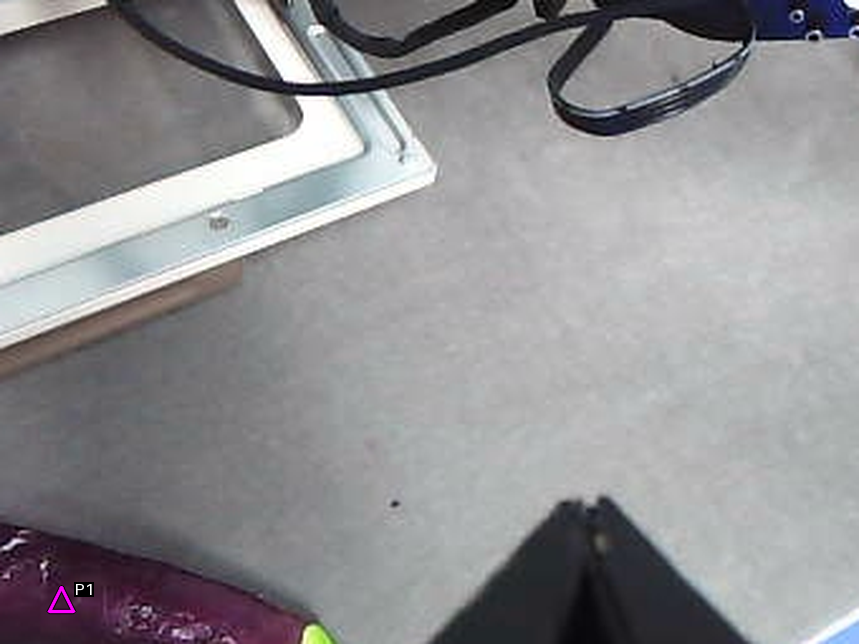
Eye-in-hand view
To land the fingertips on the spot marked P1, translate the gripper 16.9 cm to the left, 14.8 cm down and 20.9 cm forward.
